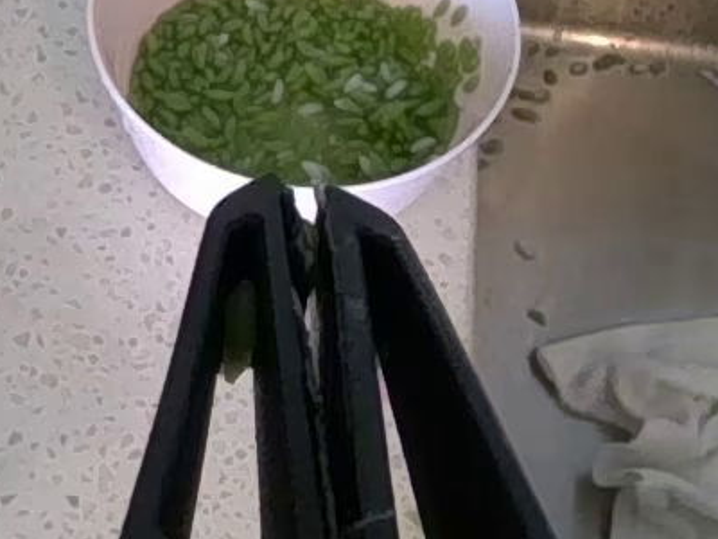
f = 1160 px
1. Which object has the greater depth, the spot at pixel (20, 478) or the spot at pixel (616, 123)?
spot at pixel (616, 123)
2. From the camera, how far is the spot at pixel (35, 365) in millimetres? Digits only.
329
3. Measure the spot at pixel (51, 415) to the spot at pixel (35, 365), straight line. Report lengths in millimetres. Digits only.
17
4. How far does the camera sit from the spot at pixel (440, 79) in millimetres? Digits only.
363
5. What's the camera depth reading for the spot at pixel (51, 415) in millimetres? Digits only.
322
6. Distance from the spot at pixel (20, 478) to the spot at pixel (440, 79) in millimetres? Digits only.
173
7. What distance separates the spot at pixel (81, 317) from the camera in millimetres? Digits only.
338
